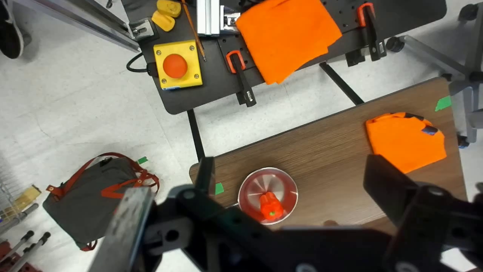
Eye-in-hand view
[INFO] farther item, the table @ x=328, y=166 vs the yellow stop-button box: table
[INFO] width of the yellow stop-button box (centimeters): 7.5
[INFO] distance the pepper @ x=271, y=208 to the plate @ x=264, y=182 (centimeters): 6.4
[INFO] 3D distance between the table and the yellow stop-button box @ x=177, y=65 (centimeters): 42.5
